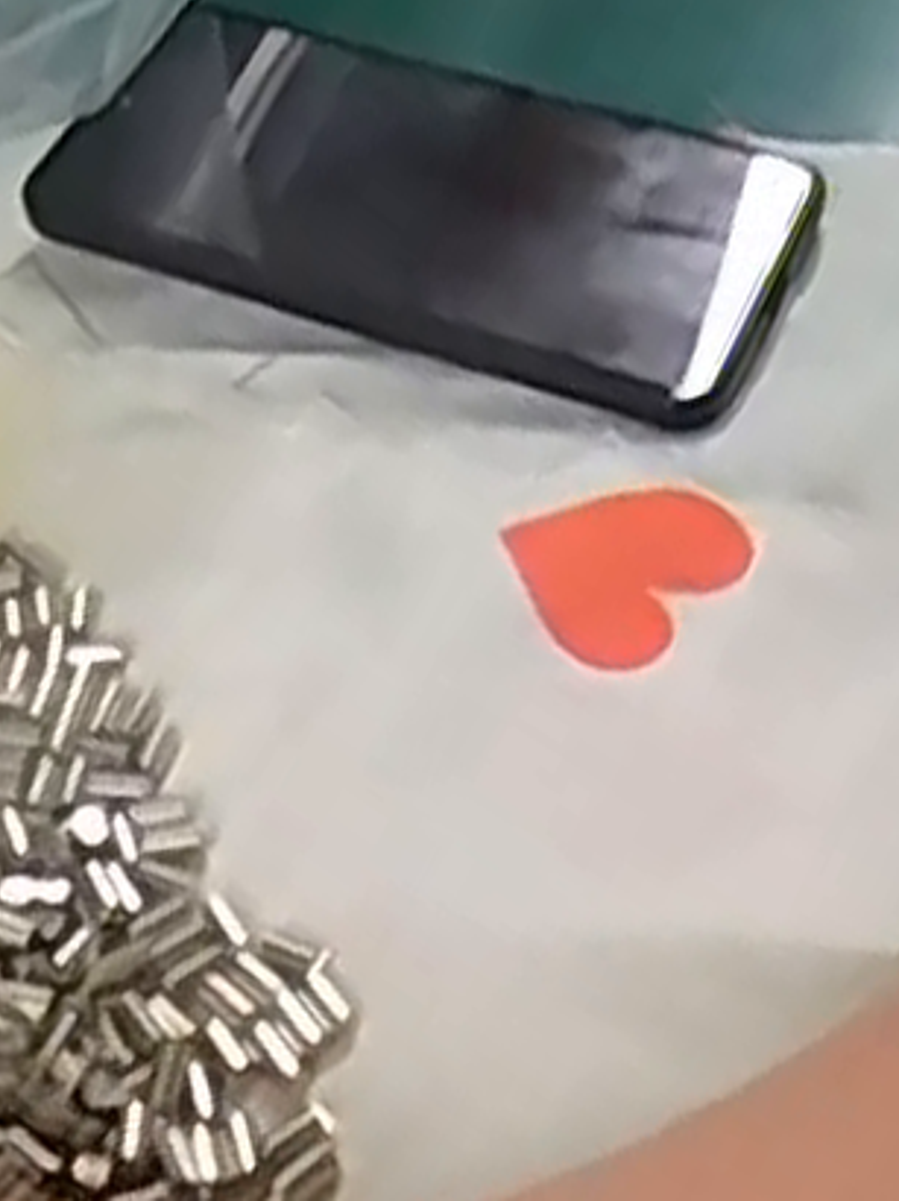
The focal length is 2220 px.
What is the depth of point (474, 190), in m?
0.476
